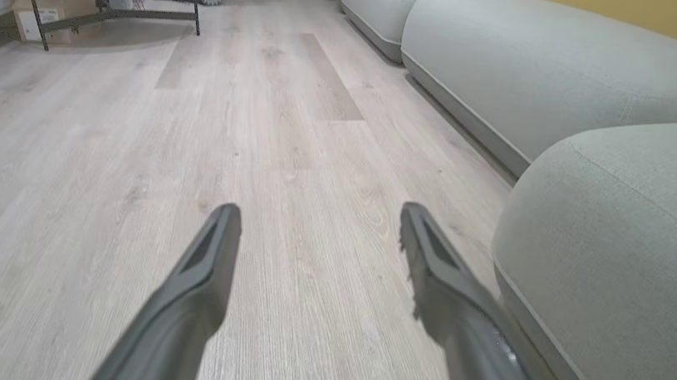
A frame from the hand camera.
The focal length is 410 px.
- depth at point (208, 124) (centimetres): 128
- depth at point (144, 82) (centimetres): 154
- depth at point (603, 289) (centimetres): 47
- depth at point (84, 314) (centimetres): 67
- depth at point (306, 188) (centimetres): 101
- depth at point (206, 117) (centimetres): 132
